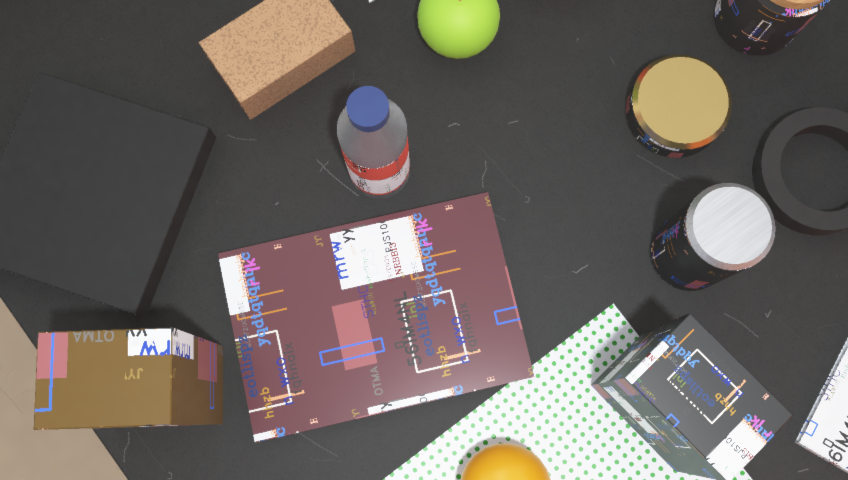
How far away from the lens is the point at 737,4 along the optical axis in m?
0.795

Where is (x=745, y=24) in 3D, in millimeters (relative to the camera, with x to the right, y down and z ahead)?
(272, -183, 802)

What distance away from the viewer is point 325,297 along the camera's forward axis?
2.617 feet

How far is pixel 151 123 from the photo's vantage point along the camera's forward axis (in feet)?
2.648

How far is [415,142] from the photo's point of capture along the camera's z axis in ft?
2.737

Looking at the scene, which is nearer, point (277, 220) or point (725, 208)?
point (725, 208)

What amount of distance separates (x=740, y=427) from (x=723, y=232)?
14.2cm

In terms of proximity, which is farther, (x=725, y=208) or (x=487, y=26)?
(x=487, y=26)

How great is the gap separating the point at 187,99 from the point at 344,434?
1.069 feet

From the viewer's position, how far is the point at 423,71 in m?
0.847

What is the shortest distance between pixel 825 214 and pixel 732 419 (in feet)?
0.799

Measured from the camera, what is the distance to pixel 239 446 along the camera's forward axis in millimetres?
786

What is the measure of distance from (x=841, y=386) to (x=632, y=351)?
18.6 centimetres

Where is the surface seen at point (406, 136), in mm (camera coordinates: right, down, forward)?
(-13, -78, 717)

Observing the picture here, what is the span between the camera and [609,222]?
2.691 feet

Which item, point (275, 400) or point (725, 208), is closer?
point (725, 208)

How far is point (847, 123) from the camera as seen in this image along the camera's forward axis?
0.811 m

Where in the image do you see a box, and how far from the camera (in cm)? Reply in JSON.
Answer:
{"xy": [277, 49], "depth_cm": 80.1}
